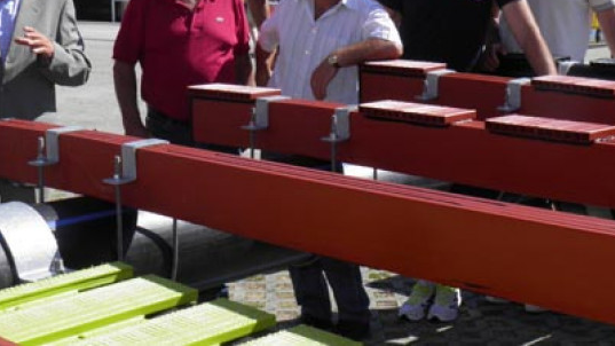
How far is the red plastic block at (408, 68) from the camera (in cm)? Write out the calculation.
Edge pixels: (363, 63), (444, 69)
True size ≈ 29.5 cm
Size in pixels = sqrt((444 - 363)^2 + (69 - 63)^2) = 81 px
Focal length ≈ 1090 px
Depth = focal length * true size / size in pixels = 1090 * 29.5 / 81 = 397.0 cm
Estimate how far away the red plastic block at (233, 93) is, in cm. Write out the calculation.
Edge pixels: (187, 89), (280, 95)
True size ≈ 31.2 cm
Size in pixels = sqrt((280 - 187)^2 + (95 - 89)^2) = 93 px
Depth = focal length * true size / size in pixels = 1090 * 31.2 / 93 = 365.7 cm
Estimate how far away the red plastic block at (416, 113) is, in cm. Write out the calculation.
Edge pixels: (358, 106), (472, 119)
True size ≈ 31.7 cm
Size in pixels = sqrt((472 - 358)^2 + (119 - 106)^2) = 115 px
Depth = focal length * true size / size in pixels = 1090 * 31.7 / 115 = 300.5 cm
